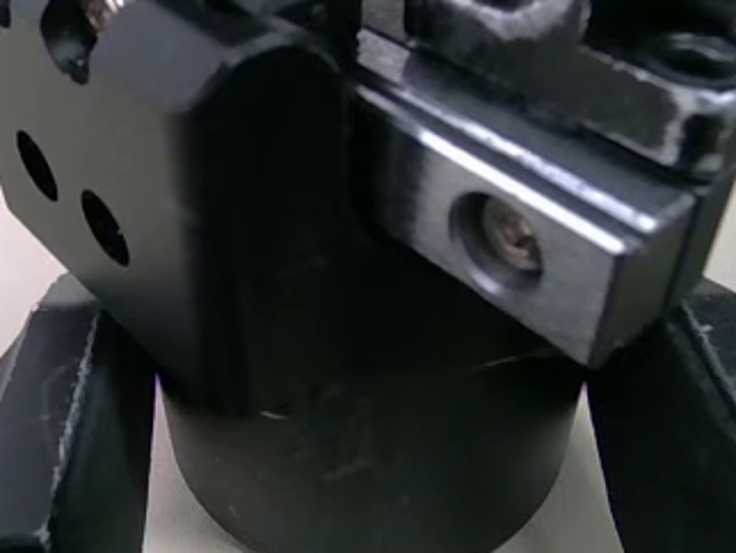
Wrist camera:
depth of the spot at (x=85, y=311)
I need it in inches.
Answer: 3 in
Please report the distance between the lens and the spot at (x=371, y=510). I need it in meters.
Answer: 0.09 m
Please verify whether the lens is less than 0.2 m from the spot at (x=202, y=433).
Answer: yes
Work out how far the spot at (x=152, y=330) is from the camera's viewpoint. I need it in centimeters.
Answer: 7 cm
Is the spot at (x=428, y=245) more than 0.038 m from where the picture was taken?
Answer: yes
